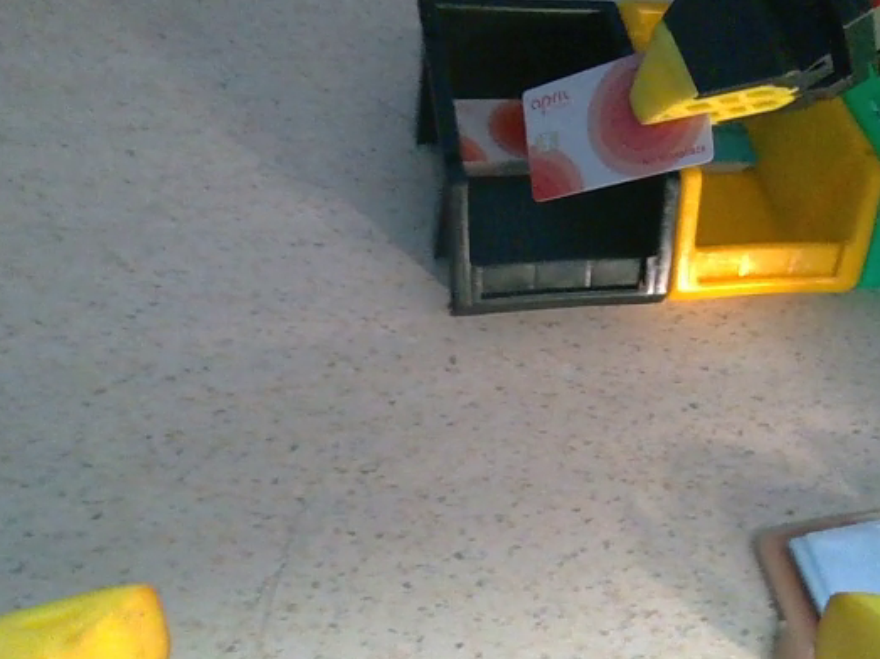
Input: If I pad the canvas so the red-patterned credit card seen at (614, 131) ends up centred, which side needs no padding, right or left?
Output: left
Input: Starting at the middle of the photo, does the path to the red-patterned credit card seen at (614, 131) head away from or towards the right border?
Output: towards
